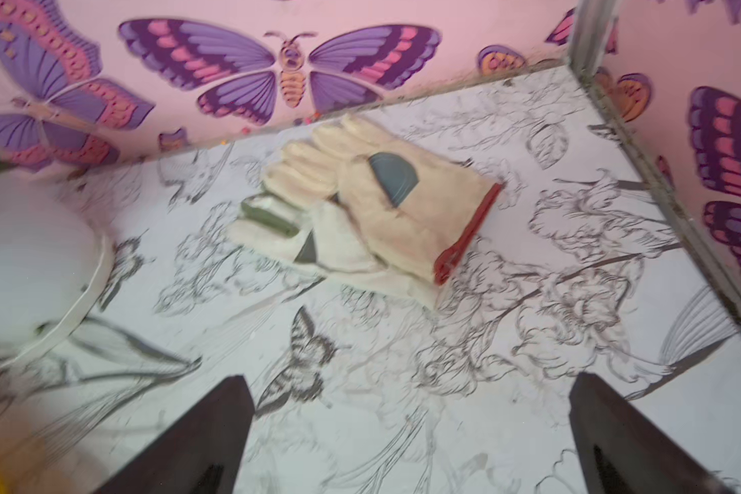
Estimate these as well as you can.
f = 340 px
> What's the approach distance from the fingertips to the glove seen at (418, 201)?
That'd be 10.3 in.
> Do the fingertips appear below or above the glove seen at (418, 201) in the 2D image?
In the 2D image, the fingertips are below the glove seen at (418, 201).
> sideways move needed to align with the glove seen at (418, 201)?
0.3 in right.
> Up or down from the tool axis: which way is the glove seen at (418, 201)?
Go down.
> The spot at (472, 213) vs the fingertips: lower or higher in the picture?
The spot at (472, 213) is higher in the picture.
